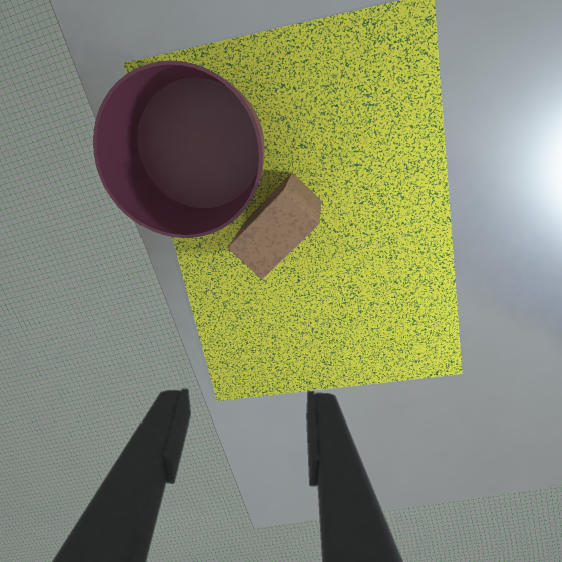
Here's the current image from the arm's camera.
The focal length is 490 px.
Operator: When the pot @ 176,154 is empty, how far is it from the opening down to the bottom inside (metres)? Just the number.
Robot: 0.08
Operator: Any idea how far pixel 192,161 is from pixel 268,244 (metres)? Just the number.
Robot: 0.15
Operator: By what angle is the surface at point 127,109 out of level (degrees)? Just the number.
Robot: 84
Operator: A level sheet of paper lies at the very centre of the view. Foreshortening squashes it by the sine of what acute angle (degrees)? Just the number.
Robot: 68
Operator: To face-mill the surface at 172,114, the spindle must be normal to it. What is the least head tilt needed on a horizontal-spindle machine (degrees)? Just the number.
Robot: 90
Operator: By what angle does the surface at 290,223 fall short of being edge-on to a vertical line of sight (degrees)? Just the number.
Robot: 90
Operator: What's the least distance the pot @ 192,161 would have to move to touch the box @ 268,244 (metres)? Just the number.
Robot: 0.01
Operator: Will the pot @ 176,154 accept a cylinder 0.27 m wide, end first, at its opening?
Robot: No
